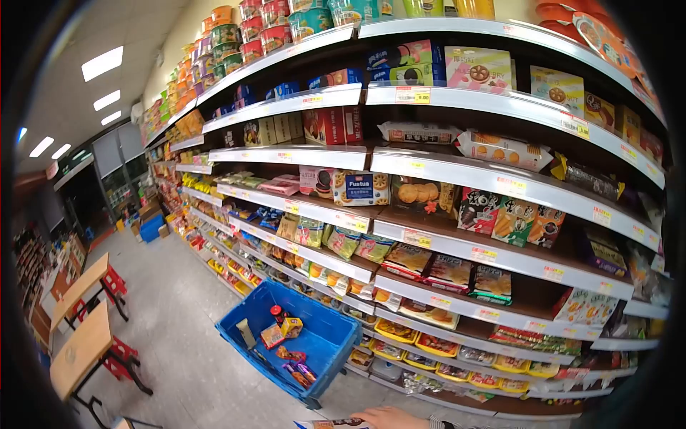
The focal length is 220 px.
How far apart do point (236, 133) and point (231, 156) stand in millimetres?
106

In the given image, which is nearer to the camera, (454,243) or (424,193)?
(454,243)

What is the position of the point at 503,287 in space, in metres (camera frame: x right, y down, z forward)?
(0.458, 0.189, 0.489)

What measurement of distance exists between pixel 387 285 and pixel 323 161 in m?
0.422

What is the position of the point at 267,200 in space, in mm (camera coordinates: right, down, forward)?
(-284, -79, 779)

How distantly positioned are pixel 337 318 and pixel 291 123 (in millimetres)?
824

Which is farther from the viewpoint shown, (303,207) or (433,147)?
(303,207)

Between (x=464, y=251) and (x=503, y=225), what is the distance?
0.378 feet

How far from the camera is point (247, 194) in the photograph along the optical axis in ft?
2.782

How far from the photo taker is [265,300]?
108.9cm

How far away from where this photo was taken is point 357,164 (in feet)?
1.961

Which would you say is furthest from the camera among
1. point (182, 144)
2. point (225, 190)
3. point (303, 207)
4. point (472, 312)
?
point (182, 144)

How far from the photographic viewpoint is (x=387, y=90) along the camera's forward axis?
0.376 meters

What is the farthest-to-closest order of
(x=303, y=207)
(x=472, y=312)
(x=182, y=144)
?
(x=182, y=144), (x=303, y=207), (x=472, y=312)

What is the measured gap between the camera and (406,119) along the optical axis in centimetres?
65.5

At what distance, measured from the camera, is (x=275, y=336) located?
1.037m

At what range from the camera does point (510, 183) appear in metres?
0.327

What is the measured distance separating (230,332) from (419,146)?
1.137 meters

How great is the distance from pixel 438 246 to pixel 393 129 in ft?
1.064

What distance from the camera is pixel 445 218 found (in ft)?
1.744

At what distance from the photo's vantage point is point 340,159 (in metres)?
0.604

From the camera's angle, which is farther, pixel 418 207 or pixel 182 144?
pixel 182 144

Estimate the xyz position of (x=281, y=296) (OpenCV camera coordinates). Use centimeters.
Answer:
(-33.6, 39.7, 109.6)
